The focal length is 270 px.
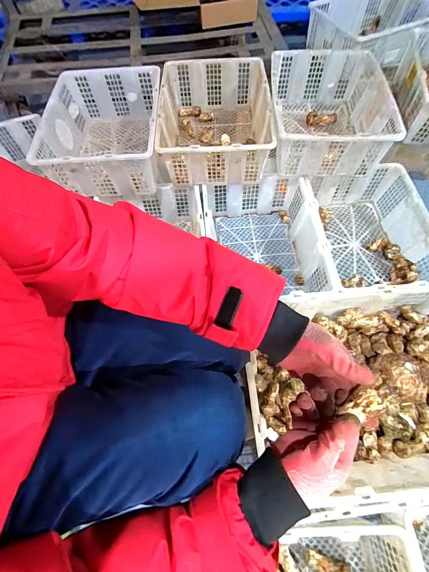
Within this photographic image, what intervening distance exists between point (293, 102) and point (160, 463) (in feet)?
4.03

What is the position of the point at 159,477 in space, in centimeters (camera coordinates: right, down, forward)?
(-6.1, 21.0, 29.8)

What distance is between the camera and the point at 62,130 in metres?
1.03

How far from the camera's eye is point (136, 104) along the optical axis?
3.537ft

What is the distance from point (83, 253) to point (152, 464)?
0.24 meters

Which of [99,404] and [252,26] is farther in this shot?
[252,26]

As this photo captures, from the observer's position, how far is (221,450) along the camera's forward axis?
30.2cm

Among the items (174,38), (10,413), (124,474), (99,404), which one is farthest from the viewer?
(174,38)

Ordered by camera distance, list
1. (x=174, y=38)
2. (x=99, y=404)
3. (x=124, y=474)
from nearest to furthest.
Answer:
(x=124, y=474), (x=99, y=404), (x=174, y=38)

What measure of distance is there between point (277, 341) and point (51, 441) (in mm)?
288

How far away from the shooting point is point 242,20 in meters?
1.20

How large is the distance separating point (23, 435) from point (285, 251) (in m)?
0.89

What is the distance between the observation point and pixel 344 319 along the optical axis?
59.6 cm

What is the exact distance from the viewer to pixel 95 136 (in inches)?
42.50

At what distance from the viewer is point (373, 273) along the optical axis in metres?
0.90

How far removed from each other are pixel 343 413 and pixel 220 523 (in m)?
0.18

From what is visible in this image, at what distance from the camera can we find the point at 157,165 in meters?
0.94

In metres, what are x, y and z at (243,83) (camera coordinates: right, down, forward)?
(0.109, -0.756, 1.008)

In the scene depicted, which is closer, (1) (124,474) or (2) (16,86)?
(1) (124,474)

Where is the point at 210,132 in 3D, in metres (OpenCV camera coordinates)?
(-0.014, -0.577, 1.016)

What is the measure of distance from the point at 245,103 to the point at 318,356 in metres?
1.10

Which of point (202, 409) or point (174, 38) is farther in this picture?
point (174, 38)

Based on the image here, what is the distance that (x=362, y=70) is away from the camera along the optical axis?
3.124ft
